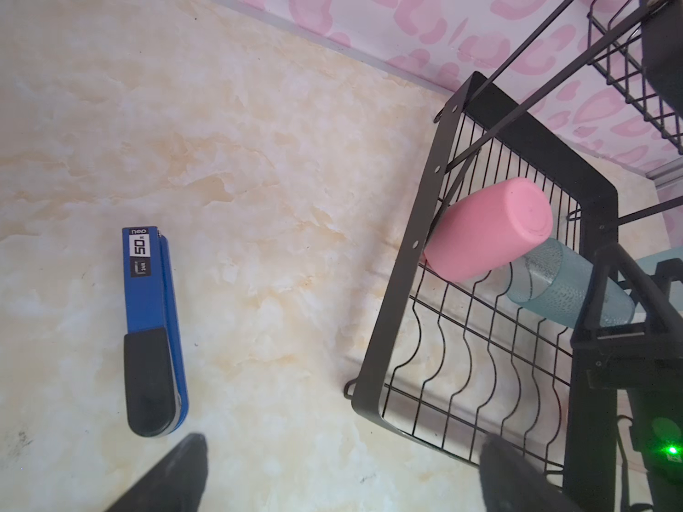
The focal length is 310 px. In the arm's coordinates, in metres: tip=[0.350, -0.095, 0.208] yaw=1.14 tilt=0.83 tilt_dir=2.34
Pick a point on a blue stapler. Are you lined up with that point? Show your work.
Blue stapler: pixel (152, 329)
Where the gripper would land, going straight down: (251, 404)
Error right in the image: about -0.077 m
Error up in the image: about 0.052 m
Image right, in the arm's axes = (cos(yaw), sin(yaw)) = (cos(1.14), sin(1.14)) = (0.418, 0.909)
Image up, in the arm's axes = (-sin(yaw), cos(yaw)) = (-0.909, 0.418)
Move = error right * image right + error up * image up = -0.077 * (0.418, 0.909) + 0.052 * (-0.909, 0.418) = (-0.079, -0.048) m
Goal = tip + move = (0.350, -0.095) + (-0.079, -0.048) = (0.271, -0.143) m
Distance to move = sqrt((-0.079)^2 + (-0.048)^2) = 0.092 m
Lined up (within 0.02 m)? 0.092 >= 0.02, so no
